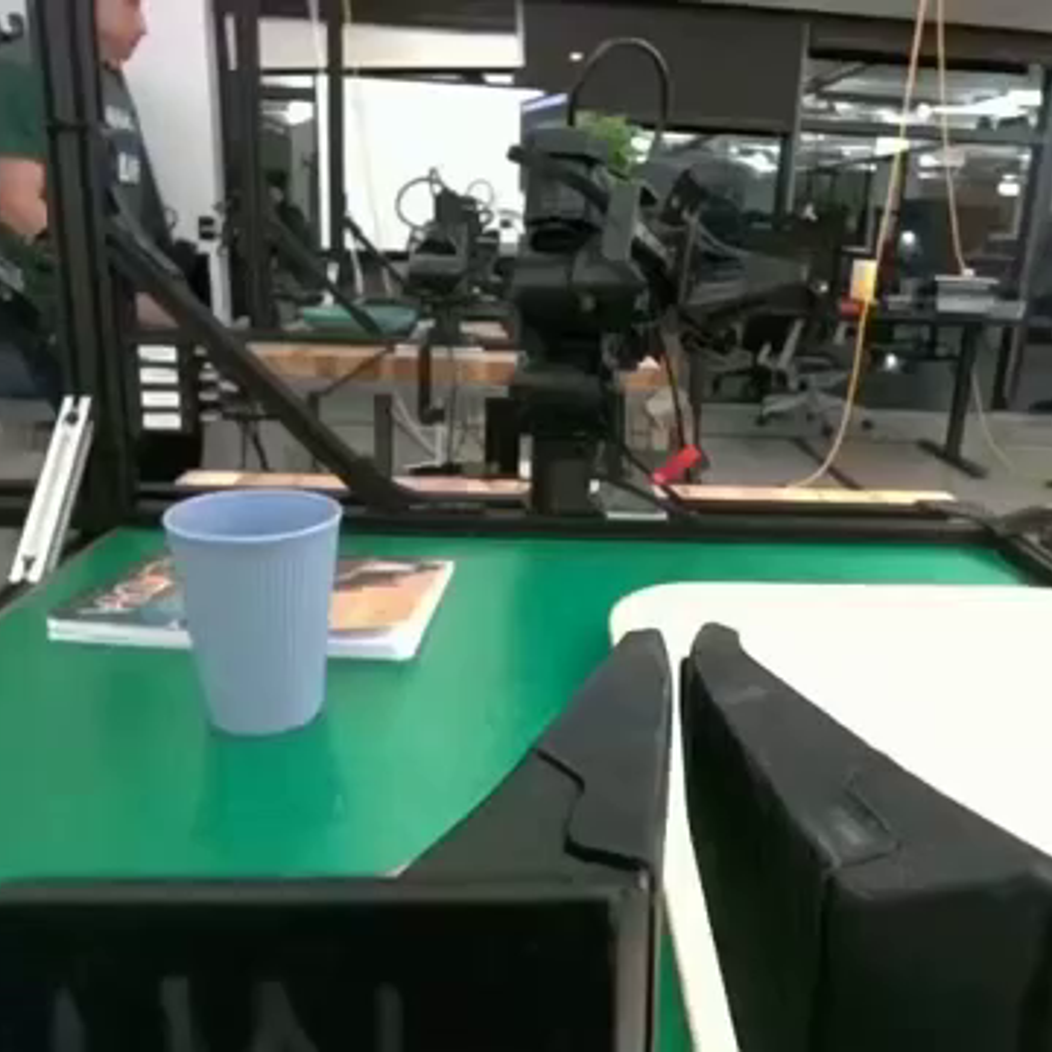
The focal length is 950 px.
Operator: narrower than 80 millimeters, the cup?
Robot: Yes
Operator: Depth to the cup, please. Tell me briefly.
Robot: Roughly 478 millimeters.
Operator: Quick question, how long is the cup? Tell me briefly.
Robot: Somewhere around 121 millimeters.
